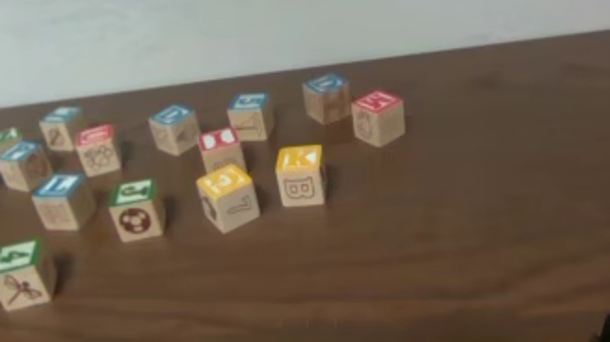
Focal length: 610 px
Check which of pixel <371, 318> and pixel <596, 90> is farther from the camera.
Pixel <596, 90> is the more distant one.
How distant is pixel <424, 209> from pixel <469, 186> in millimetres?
It's about 38 millimetres.
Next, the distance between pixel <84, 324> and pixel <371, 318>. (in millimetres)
I'd say 168 millimetres.
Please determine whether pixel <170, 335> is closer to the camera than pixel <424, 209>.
yes
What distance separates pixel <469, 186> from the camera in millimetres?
I'd estimate 413 millimetres.
